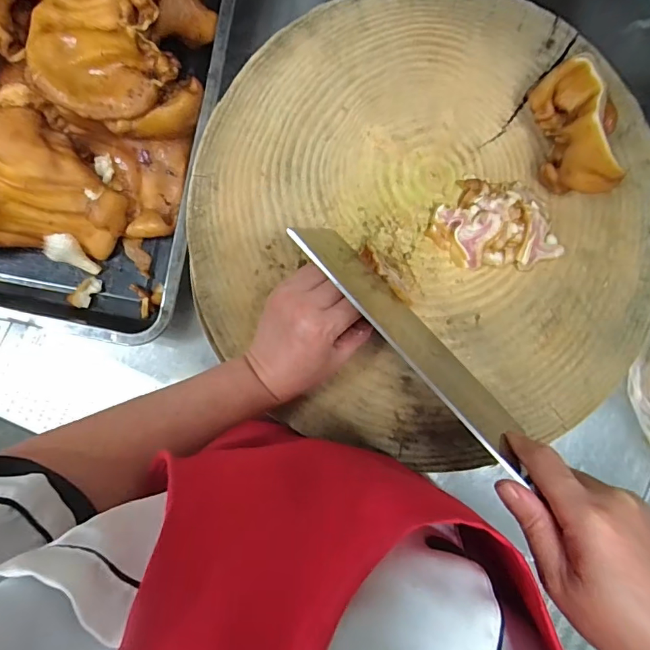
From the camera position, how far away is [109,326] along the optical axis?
0.477 metres

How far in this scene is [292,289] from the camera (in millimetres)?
356

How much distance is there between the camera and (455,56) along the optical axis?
42.6 cm

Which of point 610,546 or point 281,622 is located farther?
point 610,546

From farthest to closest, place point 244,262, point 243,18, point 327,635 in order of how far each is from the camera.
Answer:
point 243,18 → point 244,262 → point 327,635

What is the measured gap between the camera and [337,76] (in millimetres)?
418

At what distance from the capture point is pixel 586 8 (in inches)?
22.49

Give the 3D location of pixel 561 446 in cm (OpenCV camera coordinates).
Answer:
(27.3, 14.1, 50.9)

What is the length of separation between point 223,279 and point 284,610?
30.8cm

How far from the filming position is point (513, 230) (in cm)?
40.4

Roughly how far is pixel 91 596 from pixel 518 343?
39.6 cm

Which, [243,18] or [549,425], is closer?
[549,425]

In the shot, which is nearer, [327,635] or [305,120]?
[327,635]

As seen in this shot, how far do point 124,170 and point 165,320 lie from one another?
172 mm

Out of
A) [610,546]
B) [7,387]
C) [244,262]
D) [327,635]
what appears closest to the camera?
[327,635]

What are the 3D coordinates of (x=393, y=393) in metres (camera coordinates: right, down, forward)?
(0.066, 0.066, 0.420)

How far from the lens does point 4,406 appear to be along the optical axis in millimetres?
1329

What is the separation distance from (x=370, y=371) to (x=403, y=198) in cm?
16.9

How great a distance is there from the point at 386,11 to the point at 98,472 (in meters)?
0.461

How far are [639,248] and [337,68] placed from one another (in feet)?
1.123

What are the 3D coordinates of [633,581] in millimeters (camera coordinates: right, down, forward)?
(157, 131, 224)

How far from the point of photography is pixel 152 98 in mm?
415

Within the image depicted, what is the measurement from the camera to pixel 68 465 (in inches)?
10.59
